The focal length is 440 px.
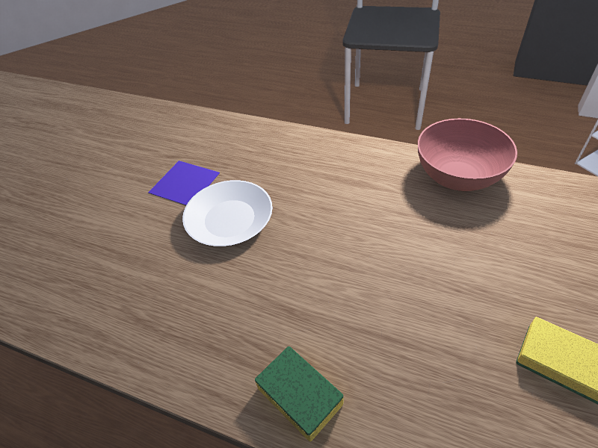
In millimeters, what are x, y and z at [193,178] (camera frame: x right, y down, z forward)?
(-221, -96, 911)

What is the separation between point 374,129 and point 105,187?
1.691 meters

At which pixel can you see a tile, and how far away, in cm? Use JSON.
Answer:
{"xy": [183, 182], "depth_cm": 90.4}

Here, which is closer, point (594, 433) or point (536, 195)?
point (594, 433)

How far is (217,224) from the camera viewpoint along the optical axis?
817 millimetres

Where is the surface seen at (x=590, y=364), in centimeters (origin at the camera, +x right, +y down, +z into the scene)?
(38.2, 18.4, 57.2)

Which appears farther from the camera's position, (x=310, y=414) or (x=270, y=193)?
(x=270, y=193)

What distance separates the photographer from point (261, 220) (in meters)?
0.802

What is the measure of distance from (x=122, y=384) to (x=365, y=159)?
0.612m

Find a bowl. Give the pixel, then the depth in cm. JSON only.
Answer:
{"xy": [466, 154], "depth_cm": 88.7}

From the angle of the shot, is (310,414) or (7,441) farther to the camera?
(7,441)

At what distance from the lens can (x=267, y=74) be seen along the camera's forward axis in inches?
109.93

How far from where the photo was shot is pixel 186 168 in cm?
93.4

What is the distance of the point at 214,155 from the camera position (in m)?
0.959

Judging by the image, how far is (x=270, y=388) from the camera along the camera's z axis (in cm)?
57.4

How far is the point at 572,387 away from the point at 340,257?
0.374 meters

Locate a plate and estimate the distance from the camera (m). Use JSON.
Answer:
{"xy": [227, 213], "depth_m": 0.834}

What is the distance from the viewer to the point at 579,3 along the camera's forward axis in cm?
219.7

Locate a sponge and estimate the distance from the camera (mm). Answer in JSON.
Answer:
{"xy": [300, 393], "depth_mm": 568}

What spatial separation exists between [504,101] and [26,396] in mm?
2601

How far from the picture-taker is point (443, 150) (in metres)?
0.891
